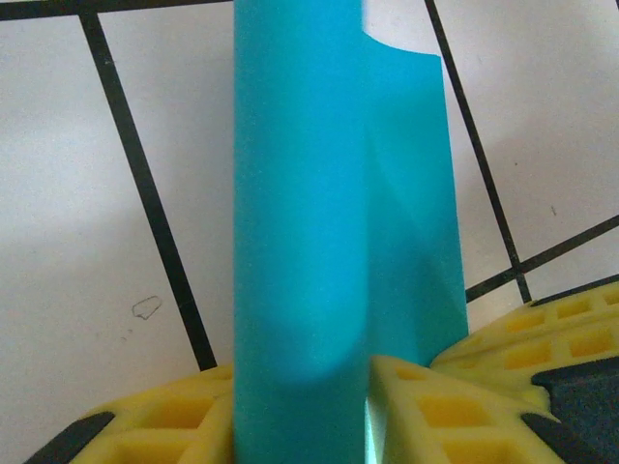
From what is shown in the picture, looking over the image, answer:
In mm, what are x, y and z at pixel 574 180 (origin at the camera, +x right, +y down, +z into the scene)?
(98, -20, 139)

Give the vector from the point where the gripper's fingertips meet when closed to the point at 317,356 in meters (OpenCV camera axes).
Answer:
(0.000, -0.015, -0.034)

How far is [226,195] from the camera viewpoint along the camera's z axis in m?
0.095

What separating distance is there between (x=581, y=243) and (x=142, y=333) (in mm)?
147

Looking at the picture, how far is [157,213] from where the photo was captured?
88 mm

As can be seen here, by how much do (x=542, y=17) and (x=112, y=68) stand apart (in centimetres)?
14.9

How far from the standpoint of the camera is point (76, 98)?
0.085 meters

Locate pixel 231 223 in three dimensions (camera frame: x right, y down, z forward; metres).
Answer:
(-0.019, -0.003, 0.094)

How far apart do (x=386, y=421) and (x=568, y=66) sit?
0.485 feet

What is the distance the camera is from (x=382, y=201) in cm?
10.9

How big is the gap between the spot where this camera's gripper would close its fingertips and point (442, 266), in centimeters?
5.1

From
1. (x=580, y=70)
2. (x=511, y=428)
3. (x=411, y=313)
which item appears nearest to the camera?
(x=511, y=428)

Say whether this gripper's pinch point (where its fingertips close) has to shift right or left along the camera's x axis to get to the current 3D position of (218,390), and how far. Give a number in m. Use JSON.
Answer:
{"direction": "left", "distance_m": 0.018}

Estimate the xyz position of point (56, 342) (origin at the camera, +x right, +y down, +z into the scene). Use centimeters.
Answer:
(-5.2, 2.3, 7.9)

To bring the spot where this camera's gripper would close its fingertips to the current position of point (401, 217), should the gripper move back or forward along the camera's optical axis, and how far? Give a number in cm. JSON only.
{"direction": "forward", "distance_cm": 1.7}

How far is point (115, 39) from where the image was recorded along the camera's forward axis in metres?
0.089

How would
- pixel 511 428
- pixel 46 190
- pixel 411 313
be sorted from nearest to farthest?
pixel 511 428
pixel 46 190
pixel 411 313

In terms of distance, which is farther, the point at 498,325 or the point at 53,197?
the point at 498,325

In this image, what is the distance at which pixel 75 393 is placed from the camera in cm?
7.9

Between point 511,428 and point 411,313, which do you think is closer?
point 511,428

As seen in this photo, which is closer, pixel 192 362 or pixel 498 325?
pixel 192 362

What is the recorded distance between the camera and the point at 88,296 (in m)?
0.082

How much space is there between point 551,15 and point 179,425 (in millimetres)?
182

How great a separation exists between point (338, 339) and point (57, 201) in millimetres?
67

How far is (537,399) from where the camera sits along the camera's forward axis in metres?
0.070

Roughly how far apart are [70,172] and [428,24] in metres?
0.113

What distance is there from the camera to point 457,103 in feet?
0.404
